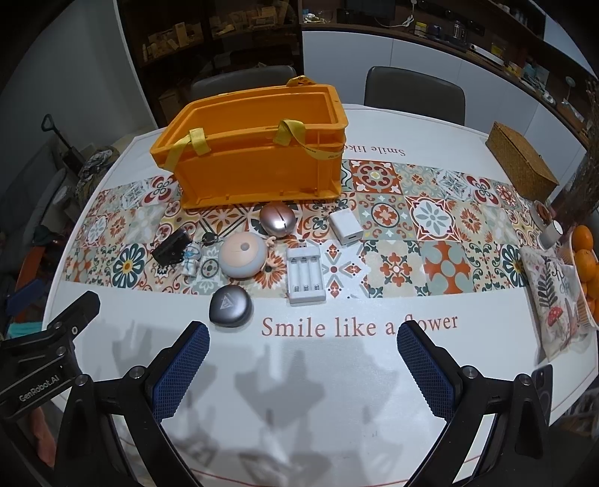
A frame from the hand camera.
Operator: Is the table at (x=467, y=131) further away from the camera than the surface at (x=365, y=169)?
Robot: yes
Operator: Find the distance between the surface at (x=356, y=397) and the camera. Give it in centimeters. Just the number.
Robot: 23.7
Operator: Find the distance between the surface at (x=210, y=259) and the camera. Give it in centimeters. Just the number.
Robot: 33.7
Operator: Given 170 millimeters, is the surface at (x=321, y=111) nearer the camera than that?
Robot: no
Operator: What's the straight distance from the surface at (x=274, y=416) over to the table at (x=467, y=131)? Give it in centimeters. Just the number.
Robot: 91.2
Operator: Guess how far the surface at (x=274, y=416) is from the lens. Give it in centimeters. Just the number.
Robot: 23.0
